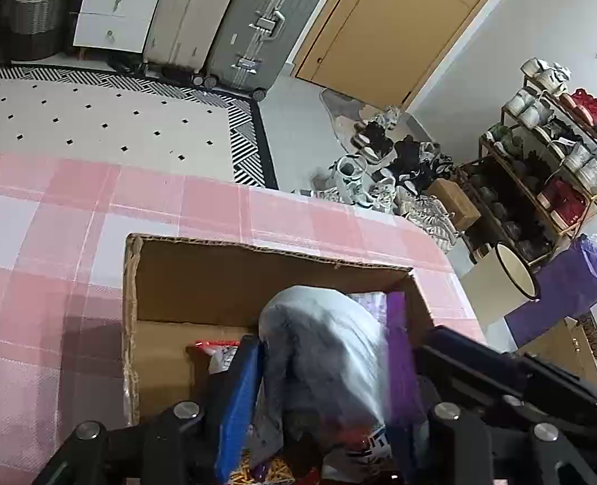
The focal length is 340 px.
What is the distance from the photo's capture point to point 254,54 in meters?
1.60

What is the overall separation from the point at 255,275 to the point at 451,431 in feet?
0.63

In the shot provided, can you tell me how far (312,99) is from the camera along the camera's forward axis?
7.981ft

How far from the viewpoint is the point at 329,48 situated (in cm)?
239.9

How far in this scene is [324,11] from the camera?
2140 millimetres

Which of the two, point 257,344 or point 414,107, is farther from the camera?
point 414,107

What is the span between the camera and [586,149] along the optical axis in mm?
1325

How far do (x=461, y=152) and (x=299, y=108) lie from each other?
1420mm

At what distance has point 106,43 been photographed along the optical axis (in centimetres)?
137.8

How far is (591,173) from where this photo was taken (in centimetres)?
128.0

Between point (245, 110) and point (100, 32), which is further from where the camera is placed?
point (245, 110)

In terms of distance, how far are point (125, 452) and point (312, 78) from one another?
288.4 cm

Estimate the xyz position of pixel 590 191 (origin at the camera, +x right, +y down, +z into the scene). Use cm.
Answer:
(154.8, -30.0, 131.2)

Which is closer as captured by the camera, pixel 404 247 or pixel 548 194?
pixel 404 247

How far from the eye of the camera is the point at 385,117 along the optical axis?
2611mm

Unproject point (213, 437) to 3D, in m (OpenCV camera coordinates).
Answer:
(-0.021, 0.046, 0.070)

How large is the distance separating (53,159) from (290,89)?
7.567ft
